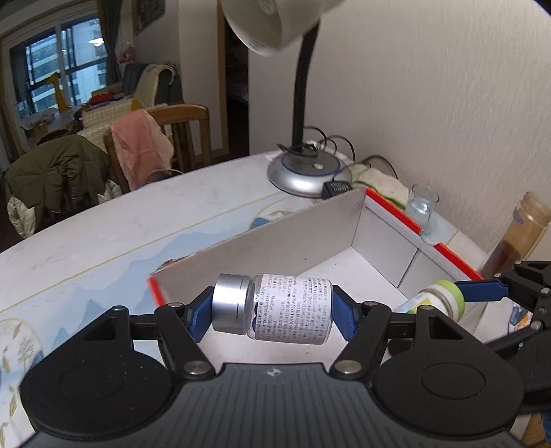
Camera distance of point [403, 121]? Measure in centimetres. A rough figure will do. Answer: 51 cm
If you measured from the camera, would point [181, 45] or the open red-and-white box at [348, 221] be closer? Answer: The open red-and-white box at [348, 221]
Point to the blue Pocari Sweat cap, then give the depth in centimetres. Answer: Not found
